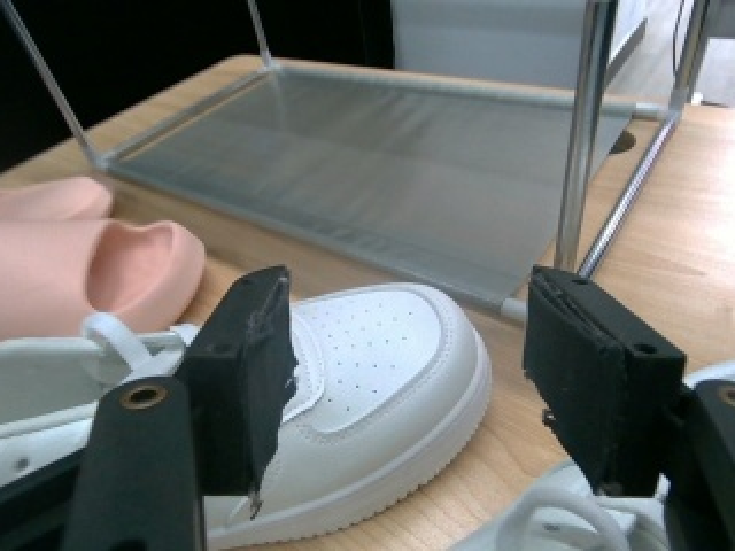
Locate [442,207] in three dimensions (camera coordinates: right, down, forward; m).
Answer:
(0.055, -0.050, 0.366)

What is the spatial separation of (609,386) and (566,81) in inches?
73.22

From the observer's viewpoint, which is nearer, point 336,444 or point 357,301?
point 336,444

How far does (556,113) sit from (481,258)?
202 mm

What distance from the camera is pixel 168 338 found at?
196 millimetres

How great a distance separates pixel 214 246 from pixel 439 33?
1.73 metres

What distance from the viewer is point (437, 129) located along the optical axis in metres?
0.46

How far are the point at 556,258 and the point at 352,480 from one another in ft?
0.45

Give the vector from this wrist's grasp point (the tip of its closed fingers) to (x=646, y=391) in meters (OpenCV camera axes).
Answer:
(0.031, 0.010, -0.043)

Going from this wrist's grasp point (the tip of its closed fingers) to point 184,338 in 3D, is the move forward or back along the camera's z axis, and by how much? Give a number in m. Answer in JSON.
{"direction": "forward", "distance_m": 0.082}

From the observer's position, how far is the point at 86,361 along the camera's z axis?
19.3 cm

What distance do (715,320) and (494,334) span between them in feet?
0.37

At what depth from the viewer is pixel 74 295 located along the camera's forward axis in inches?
11.21

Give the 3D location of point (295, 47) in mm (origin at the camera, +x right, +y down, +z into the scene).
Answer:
(-214, -678, 1474)

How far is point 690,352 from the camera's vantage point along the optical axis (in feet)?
0.82

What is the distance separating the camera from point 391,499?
0.684ft

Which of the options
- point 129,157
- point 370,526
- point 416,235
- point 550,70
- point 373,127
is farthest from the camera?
point 550,70

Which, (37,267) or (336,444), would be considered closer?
(336,444)

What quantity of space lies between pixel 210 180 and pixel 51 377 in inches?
11.54

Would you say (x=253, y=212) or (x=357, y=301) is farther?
(x=253, y=212)

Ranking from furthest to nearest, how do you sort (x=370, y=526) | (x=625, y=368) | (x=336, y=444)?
(x=370, y=526), (x=336, y=444), (x=625, y=368)

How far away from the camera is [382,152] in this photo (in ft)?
1.44

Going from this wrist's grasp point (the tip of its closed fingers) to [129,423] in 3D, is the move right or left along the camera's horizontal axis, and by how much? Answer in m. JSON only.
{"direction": "left", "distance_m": 0.038}

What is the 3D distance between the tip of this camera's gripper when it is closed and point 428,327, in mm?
103

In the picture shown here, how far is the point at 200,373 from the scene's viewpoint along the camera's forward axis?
7.1 cm

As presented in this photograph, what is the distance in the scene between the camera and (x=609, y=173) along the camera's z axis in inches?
14.43

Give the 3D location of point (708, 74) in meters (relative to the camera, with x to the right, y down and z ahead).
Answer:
(1.230, -0.725, 1.786)
